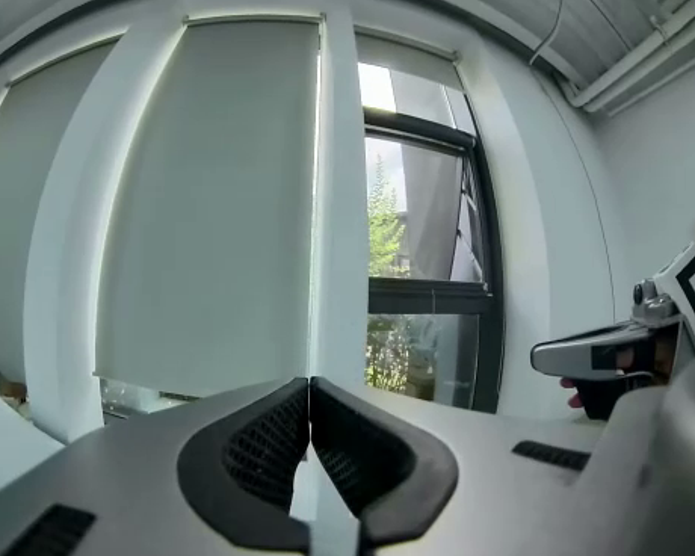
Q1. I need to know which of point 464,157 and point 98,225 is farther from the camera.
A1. point 464,157

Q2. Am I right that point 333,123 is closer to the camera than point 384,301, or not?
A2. yes

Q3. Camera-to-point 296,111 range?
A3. approx. 78.5 cm

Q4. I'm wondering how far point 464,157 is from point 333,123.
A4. approx. 89.7 cm

